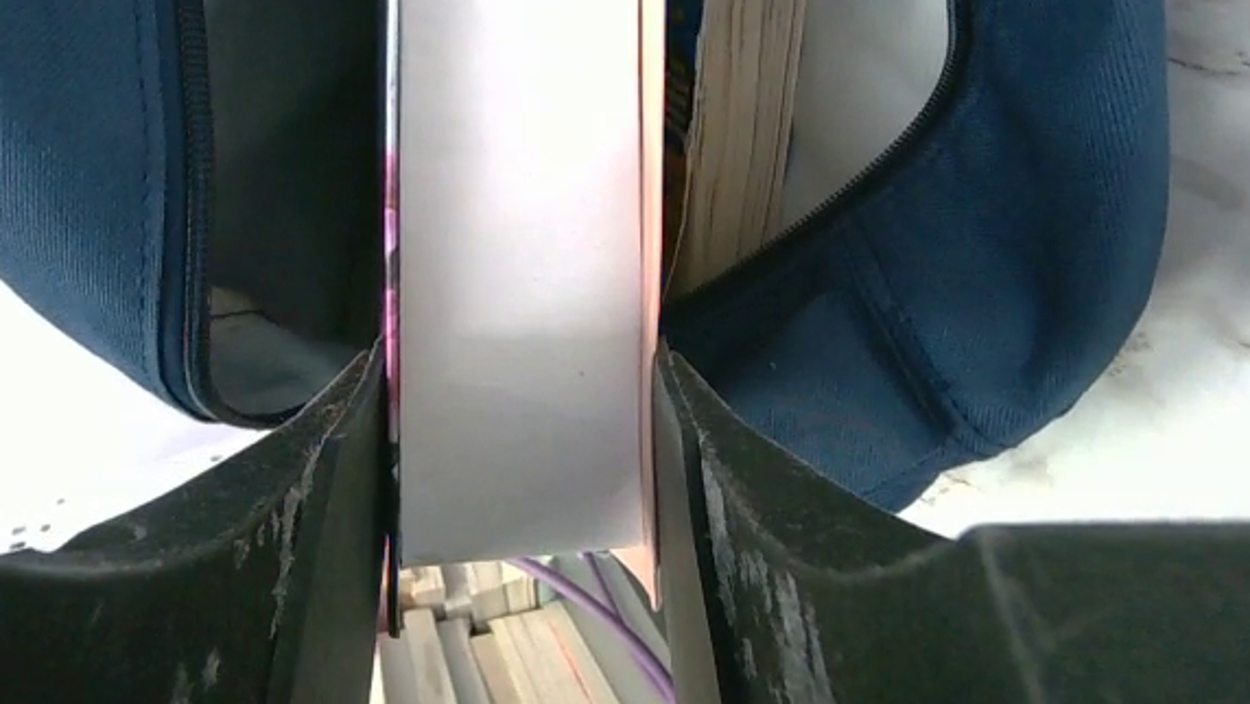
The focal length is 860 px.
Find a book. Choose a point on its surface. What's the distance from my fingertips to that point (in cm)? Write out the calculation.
Where the fingertips would meet: pixel (528, 369), depth ≈ 14.9 cm
Book: pixel (514, 55), depth ≈ 13.3 cm
Forward = object depth − fingertip depth = 13.3 − 14.9 = -1.6 cm
Right of the fingertips ≈ -0.1 cm
Down from the fingertips ≈ -5.1 cm
Straight-line distance = √(forward² + right² + down²) = √((-1.6)² + (-0.1)² + (-5.1)²) = 5.3 cm
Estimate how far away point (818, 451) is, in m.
0.20
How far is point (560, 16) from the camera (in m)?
0.13
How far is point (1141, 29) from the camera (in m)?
0.15
